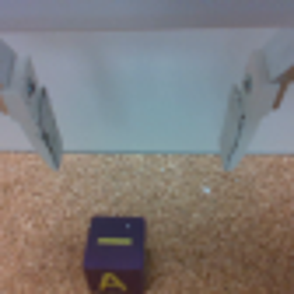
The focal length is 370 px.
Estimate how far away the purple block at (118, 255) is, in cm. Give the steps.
True span ≈ 3.2 cm
Edges: (85, 255), (141, 255)
Span in pixels = 141 - 85 = 56 px
Distance from the camera = focal length · true span / span in pixels = 370 · 3.2 / 56 = 21.1 cm
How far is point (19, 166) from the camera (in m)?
0.304
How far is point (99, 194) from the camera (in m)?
0.284
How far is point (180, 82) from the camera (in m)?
0.264
